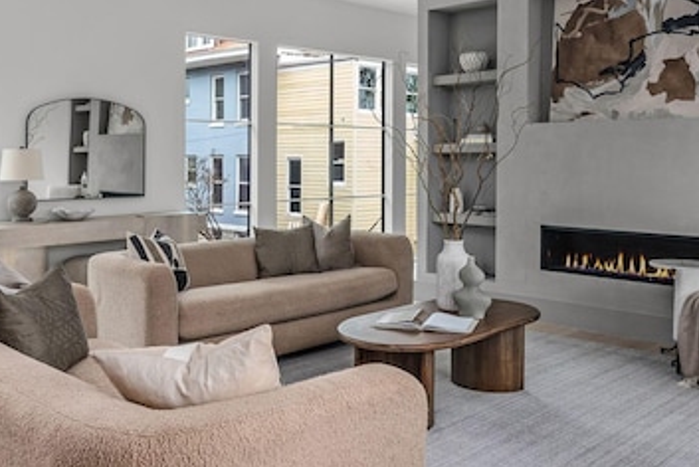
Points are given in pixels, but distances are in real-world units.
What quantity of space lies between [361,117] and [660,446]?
5.41 metres

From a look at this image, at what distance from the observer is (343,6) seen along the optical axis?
7.67m

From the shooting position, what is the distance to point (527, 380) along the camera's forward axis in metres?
4.17

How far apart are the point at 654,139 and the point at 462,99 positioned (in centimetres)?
190

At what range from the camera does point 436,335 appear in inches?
138

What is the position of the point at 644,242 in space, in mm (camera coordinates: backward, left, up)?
(-5198, -2016, -57)

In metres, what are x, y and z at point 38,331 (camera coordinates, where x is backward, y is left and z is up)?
(-2.46, 0.98, -0.30)

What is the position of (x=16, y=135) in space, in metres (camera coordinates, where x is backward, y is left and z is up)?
(-5.41, 2.35, 0.70)

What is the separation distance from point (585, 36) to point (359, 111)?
3.09 m

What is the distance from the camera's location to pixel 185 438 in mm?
1521

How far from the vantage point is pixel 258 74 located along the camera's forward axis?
6.96 m

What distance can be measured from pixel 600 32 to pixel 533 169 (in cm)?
110

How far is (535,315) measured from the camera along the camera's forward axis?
4.00 m

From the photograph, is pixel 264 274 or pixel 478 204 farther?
pixel 478 204

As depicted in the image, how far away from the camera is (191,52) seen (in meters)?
6.51

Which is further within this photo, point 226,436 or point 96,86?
point 96,86

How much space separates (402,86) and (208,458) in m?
7.17

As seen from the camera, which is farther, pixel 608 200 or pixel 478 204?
pixel 478 204

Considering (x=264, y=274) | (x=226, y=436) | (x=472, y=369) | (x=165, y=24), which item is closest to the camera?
(x=226, y=436)

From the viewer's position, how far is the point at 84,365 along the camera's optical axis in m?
2.73

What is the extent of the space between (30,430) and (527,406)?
265cm

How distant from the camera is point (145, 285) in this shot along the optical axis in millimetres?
3956

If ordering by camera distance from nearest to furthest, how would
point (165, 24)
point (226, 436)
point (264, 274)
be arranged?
point (226, 436) → point (264, 274) → point (165, 24)
